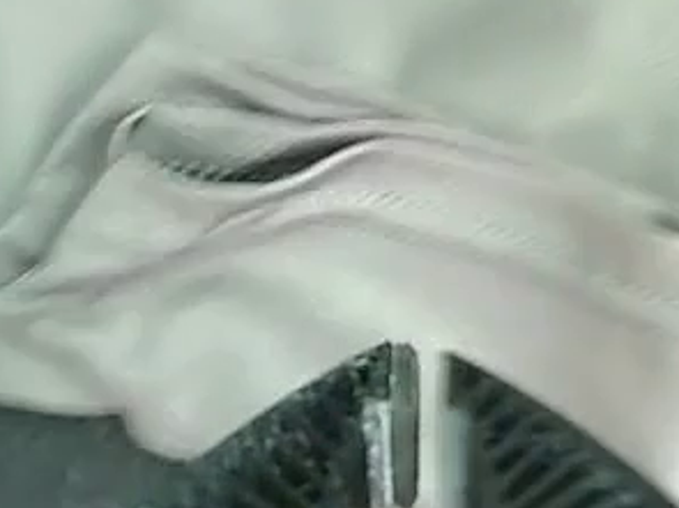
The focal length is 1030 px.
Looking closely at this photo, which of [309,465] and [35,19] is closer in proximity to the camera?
[309,465]

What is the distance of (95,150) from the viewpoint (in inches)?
7.39

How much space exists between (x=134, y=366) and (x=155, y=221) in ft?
0.095

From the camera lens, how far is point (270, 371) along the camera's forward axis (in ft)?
0.609

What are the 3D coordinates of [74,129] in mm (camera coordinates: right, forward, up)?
(-45, 187, 22)

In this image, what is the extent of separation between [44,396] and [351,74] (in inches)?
3.43

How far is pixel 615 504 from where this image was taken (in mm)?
100

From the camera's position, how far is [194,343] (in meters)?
0.189

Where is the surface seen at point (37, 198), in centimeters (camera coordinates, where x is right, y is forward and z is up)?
(-5.3, 19.4, 1.0)

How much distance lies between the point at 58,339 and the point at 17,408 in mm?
33

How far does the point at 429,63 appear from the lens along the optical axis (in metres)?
0.169

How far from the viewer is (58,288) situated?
0.636 ft

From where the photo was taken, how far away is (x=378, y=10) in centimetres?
17.0

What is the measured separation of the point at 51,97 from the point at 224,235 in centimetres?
4.0

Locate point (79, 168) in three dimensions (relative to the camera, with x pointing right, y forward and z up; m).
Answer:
(-0.045, 0.190, 0.015)

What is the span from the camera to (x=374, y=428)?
0.403 ft

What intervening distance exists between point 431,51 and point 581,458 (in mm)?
83

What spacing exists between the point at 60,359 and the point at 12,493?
48 mm

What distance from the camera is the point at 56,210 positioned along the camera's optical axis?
193 millimetres

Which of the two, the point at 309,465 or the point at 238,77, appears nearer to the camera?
the point at 309,465

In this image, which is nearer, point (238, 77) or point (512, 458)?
point (512, 458)
